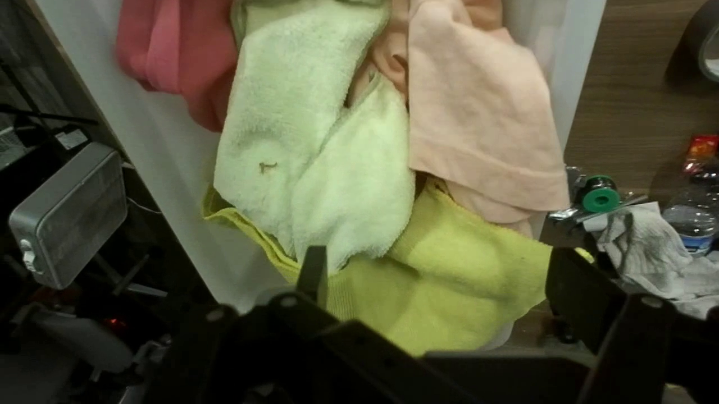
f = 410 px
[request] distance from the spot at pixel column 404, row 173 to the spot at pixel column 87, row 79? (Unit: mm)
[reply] That's roughly 192mm.
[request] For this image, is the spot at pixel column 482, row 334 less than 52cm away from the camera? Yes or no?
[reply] Yes.
